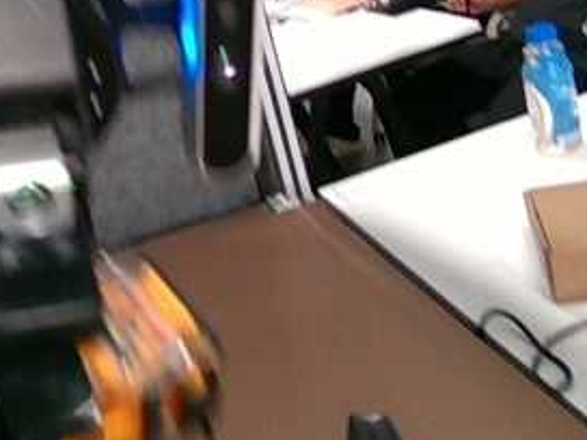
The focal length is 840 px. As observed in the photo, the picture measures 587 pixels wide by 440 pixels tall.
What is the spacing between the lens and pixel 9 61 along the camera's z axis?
235 mm

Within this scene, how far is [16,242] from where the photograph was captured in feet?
0.731

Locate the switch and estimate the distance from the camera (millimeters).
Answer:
(22,415), 208 millimeters

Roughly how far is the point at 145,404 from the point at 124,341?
0.017m

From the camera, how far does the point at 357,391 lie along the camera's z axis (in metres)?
0.907

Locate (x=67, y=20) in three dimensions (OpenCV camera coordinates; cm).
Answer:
(-7.0, -6.2, 24.9)

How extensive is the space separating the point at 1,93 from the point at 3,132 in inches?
0.46

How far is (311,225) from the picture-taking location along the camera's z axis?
4.202 ft

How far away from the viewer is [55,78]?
9.36 inches

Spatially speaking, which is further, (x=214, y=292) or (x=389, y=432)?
(x=214, y=292)

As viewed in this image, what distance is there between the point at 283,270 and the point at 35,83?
94.4cm

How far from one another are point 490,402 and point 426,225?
0.386m

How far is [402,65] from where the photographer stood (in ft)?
6.775

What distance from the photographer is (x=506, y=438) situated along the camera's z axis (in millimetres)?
804

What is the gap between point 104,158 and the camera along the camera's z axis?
4.300ft

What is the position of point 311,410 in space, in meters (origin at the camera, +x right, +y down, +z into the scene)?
(0.015, 0.193, 0.891)

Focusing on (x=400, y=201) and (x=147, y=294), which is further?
(x=400, y=201)

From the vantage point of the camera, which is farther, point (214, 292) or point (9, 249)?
point (214, 292)
